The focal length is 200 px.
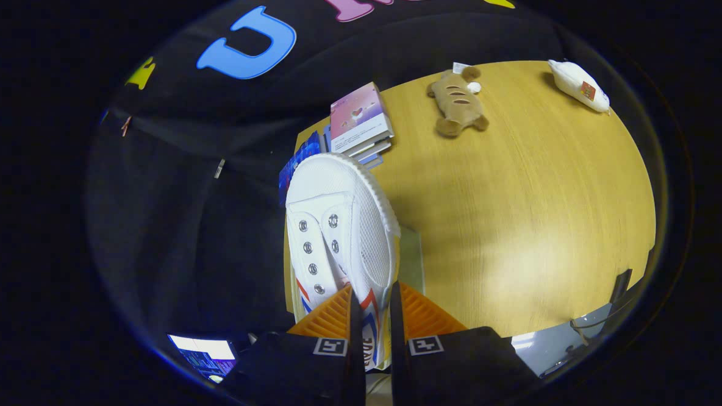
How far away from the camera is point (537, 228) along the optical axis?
0.835ft

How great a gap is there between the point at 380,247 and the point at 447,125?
375 mm

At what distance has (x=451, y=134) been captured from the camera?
38.2 centimetres

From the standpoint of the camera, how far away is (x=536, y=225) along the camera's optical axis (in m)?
0.258

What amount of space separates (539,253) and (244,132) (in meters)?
1.203

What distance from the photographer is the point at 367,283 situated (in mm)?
116

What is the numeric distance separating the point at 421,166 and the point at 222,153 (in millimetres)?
1020

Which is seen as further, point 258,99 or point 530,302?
point 258,99

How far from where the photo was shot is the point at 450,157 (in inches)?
15.82

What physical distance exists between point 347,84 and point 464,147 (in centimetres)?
51.6

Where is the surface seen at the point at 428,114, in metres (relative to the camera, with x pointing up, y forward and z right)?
(0.273, 0.466, 0.175)

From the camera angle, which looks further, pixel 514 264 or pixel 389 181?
pixel 389 181

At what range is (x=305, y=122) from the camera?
33.65 inches

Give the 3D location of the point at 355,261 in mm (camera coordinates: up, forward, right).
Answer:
(-41, 117, -4)

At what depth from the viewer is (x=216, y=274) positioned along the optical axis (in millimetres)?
727

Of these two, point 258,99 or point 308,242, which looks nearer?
point 308,242

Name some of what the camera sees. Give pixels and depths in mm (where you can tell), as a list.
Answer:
- white shoe (339, 224)
- worktop (531, 211): 270 mm

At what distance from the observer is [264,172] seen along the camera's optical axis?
1073mm
